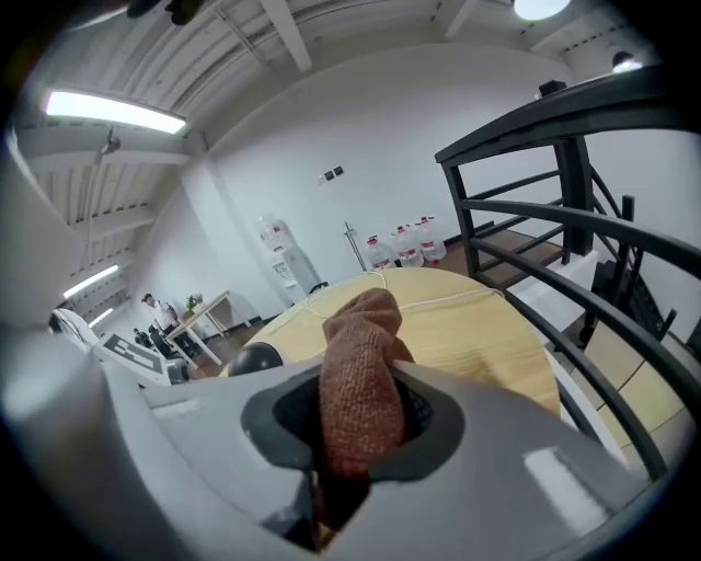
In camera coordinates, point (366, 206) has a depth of 1.7 metres.
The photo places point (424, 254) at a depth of 1.8 metres.
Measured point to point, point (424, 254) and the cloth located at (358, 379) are 1.9 metres apart.
